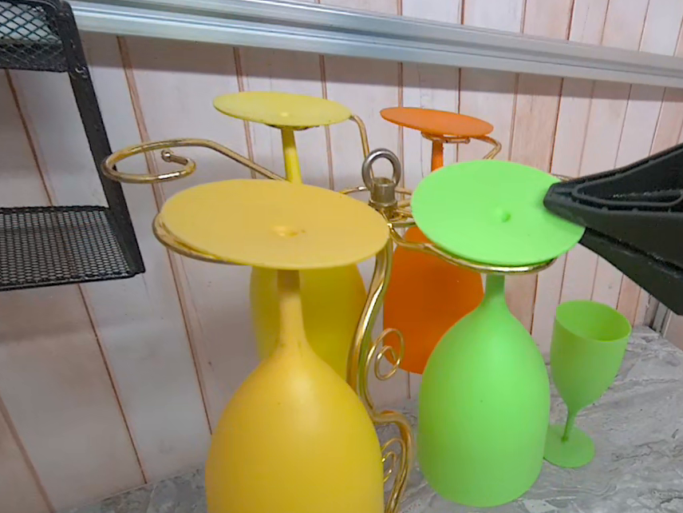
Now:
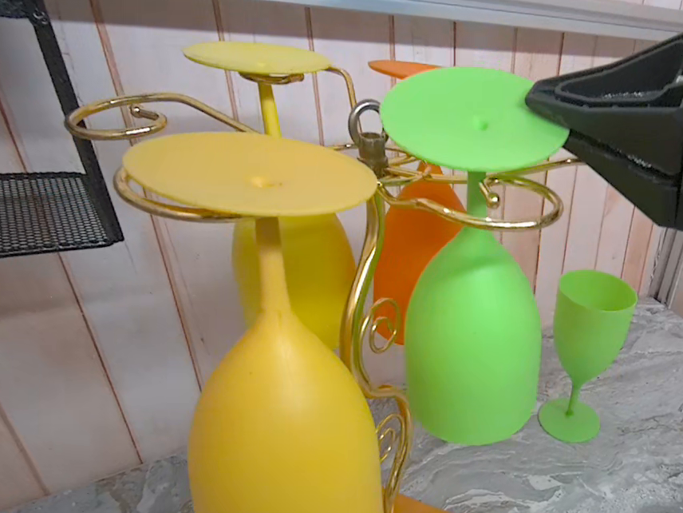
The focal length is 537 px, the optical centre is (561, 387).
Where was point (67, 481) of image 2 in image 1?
[73, 500]
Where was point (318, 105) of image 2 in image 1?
[329, 142]
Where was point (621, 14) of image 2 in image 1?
[618, 61]
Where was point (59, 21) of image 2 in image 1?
[92, 69]
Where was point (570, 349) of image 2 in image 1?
[566, 376]
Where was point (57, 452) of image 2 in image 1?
[64, 471]
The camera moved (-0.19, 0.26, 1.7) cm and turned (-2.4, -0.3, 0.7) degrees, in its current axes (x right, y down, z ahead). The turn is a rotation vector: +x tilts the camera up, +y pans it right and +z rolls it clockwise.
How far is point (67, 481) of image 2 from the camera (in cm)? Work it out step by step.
In image 1: (73, 500)
Lens distortion: small, but non-square pixels can throw off triangulation
Estimated depth ≈ 48.2 cm
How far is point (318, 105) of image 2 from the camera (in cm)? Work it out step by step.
In image 1: (329, 142)
Lens distortion: small, but non-square pixels can throw off triangulation
Estimated depth ≈ 47.1 cm
